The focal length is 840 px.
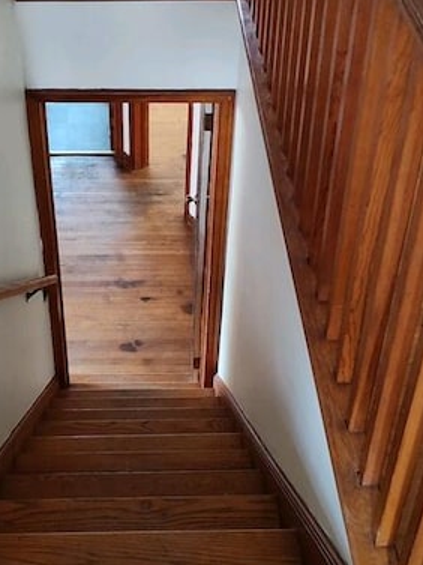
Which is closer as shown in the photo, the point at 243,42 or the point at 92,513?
the point at 92,513

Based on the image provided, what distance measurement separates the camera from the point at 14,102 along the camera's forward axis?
324cm

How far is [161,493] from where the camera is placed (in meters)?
2.89

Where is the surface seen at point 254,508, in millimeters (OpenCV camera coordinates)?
(127, 682, 2570)

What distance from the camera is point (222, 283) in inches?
171

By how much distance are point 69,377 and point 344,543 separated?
3596 millimetres

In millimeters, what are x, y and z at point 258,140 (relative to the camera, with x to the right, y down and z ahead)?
(163, -496, 2921)

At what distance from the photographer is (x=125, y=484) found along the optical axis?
2917 millimetres

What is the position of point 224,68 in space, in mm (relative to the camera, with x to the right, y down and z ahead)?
(52, -900, 3502)

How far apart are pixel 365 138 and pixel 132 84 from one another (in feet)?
7.20

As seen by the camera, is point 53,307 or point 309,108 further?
point 53,307

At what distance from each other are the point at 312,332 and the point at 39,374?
2399mm

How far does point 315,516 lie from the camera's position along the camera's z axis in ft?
6.76

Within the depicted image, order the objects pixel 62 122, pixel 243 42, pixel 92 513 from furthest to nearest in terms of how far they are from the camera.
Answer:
pixel 62 122 > pixel 243 42 > pixel 92 513

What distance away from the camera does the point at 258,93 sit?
283cm

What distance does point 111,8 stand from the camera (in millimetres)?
3308

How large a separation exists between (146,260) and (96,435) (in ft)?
9.56

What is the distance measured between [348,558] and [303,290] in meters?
0.61

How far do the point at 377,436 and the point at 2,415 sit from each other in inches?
74.1

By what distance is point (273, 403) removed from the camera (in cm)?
266

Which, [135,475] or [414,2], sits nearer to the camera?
[414,2]

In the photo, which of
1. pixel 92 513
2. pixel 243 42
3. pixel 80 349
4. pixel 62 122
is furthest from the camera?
pixel 62 122

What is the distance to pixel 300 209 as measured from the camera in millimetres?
2200
